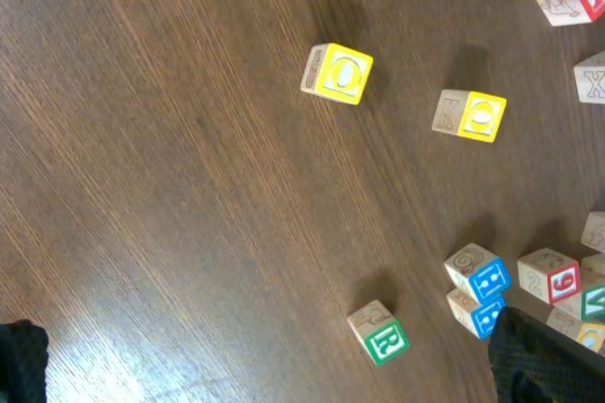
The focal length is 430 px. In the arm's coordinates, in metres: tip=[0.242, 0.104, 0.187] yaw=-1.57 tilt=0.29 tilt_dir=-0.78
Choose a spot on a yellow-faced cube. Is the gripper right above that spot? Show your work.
Yellow-faced cube: at (335, 79)
Spot straight below the gripper: (192, 168)
Offset right in the picture: about 0.085 m
Offset up in the picture: about 0.059 m
Picture right, in the arm's axes = (cos(yaw), sin(yaw)) = (cos(-1.57), sin(-1.57)) = (0.001, -1.000)
Picture up, in the arm's axes = (-sin(yaw), cos(yaw)) = (1.000, 0.001)
Move = offset right * picture right + offset up * picture up = 0.085 * (0.001, -1.000) + 0.059 * (1.000, 0.001) = (0.059, -0.085) m
Target = tip + move = (0.242, 0.104) + (0.059, -0.085) = (0.301, 0.019) m
Distance to move = sqrt(0.059^2 + (-0.085)^2) = 0.103 m
Lined up (within 0.02 m)? 0.103 >= 0.02, so no
